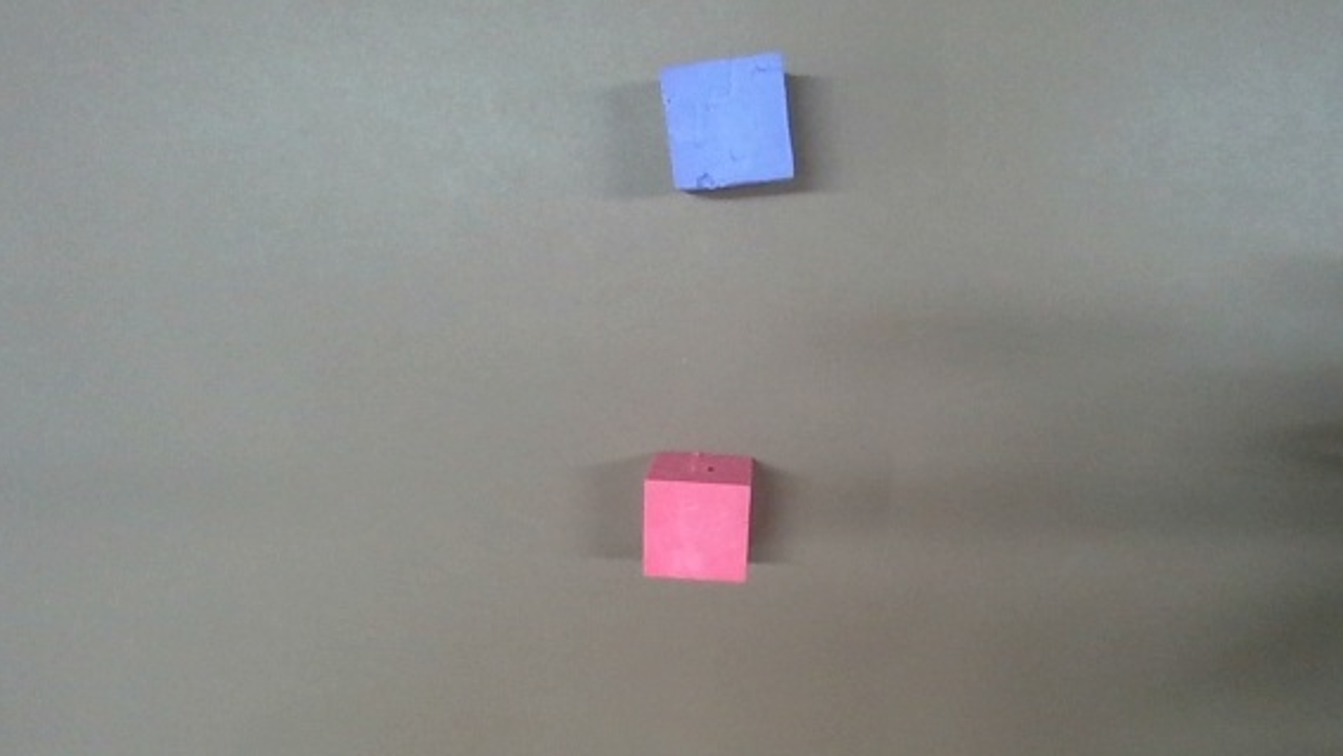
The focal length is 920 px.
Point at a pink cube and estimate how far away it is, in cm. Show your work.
Position in the image: (699, 517)
Edge pixels: (698, 453), (698, 581)
Apparent size = 581 − 453 = 128 px
Actual size ≈ 7.7 cm
Distance from the camera = focal length × actual size / apparent size = 920 × 7.7 / 128 = 55.3 cm
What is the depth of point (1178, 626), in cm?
60.5
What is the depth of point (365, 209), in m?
0.526
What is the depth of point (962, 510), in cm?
58.1
